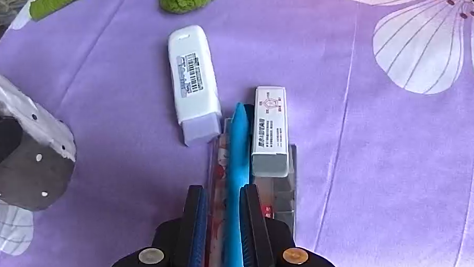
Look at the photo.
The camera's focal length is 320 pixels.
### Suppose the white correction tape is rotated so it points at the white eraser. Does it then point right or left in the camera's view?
right

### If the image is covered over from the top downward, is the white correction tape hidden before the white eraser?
yes

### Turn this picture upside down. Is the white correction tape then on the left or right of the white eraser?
right

